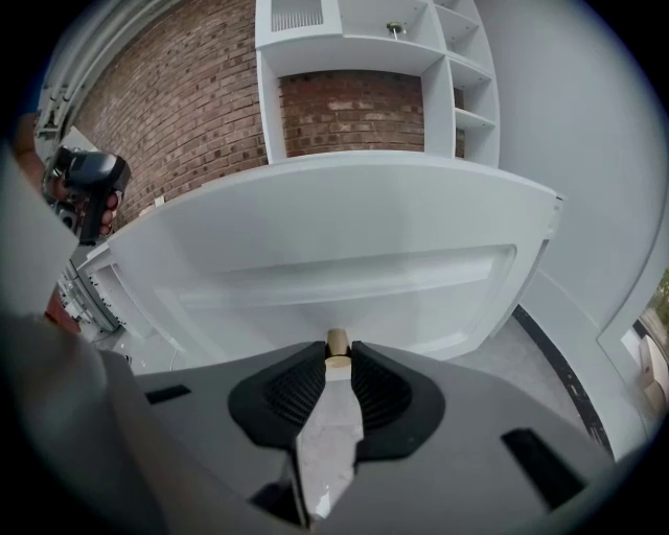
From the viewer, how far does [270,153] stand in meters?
0.46

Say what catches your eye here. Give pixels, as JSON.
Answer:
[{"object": "small tan knob", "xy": [337, 341]}]

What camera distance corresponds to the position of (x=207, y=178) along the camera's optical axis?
0.71 m

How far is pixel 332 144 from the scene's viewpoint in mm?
697

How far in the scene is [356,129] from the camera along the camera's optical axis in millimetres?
656

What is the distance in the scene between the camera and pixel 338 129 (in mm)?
653

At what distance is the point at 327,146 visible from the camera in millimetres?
701

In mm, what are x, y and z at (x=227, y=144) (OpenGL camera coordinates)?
(-614, 679, -631)

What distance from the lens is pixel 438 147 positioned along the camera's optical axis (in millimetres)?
542

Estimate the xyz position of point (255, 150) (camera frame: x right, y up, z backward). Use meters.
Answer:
(-0.447, 0.628, -0.677)

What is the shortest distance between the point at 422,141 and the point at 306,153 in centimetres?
64.7

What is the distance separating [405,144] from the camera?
2.297 feet
